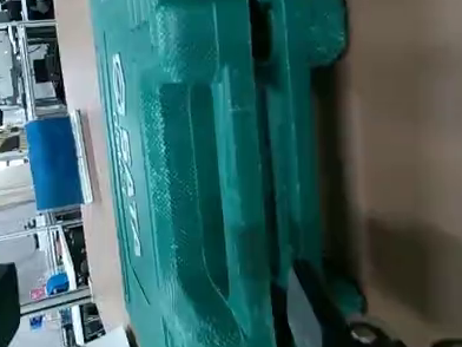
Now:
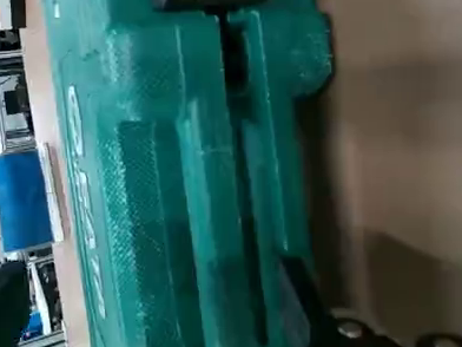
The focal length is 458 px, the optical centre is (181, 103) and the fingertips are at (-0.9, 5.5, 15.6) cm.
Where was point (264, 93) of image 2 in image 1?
[285, 63]
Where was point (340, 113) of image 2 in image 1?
[350, 83]
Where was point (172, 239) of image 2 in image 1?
[202, 184]
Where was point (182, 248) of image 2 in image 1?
[211, 191]
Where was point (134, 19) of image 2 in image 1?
out of view
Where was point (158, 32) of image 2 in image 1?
[198, 9]
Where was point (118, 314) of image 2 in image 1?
[154, 248]
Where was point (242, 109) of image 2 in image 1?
[266, 75]
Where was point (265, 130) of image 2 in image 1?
[285, 94]
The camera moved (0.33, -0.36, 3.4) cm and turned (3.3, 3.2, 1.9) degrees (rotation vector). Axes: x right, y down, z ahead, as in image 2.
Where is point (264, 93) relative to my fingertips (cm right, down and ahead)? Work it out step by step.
Match in image 1: (285, 63)
Lens distortion: small
With the camera's turn undone = (285, 63) rotated by (-3.3, -3.2, -1.9) degrees = (257, 87)
Parallax in x = 257 - 264 = -7 px, too small to triangulate
Estimated depth ≈ 16.2 cm
Right of the camera = (x - centre x) × depth / focal length = (264 - 181) × 16.2 / 458 = 2.9 cm
Down from the camera = (y - centre y) × depth / focal length = (93 - 103) × 16.2 / 458 = -0.4 cm
Offset = (right, down, depth) - fingertips = (2.9, -0.4, 16.2) - (-0.9, 5.5, 15.6) = (3.8, -5.9, 0.6) cm
Between the fingers? no
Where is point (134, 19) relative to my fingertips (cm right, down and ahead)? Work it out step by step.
Match in image 1: out of view, so can't triangulate
Estimated depth ≈ 15.7 cm
Right of the camera = (x - centre x) × depth / focal length = (134 - 181) × 15.7 / 458 = -1.6 cm
Down from the camera = (y - centre y) × depth / focal length = (19 - 103) × 15.7 / 458 = -2.9 cm
Offset = (right, down, depth) - fingertips = (-1.6, -2.9, 15.7) - (-0.9, 5.5, 15.6) = (-0.7, -8.4, 0.1) cm
Between the fingers? no
